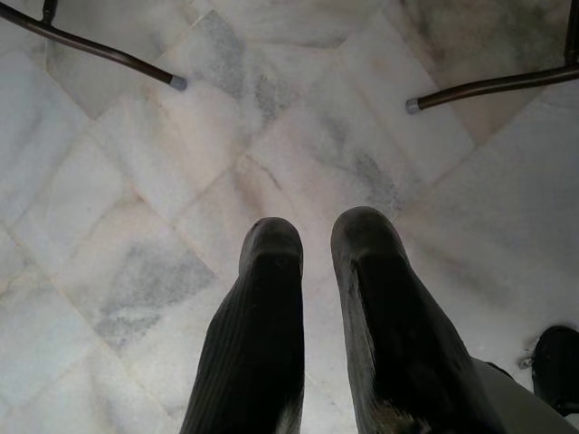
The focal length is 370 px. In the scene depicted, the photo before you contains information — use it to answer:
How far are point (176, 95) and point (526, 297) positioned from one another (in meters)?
0.741

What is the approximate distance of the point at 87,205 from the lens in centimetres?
75.8

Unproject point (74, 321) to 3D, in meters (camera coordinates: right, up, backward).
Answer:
(-0.430, -0.203, -0.744)

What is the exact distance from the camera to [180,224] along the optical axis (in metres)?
0.722

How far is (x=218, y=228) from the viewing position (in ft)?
2.331

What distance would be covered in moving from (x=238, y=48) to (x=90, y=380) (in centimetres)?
71.5

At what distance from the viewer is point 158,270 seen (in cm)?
72.2

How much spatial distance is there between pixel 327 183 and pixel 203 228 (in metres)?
0.250

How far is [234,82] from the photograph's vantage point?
0.733 m

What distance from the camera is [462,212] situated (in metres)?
0.650

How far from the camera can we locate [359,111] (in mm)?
691

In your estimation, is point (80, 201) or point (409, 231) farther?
point (80, 201)

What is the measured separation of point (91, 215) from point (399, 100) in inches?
25.18

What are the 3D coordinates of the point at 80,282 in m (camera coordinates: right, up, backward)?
(-0.422, -0.127, -0.748)

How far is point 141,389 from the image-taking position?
2.346 ft

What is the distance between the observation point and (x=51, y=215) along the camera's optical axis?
77.0cm

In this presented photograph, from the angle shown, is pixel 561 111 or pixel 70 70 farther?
pixel 70 70

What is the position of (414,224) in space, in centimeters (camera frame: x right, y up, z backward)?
(21.8, -1.0, -65.9)

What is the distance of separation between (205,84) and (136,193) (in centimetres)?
25.8

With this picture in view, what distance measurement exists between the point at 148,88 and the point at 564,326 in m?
0.873
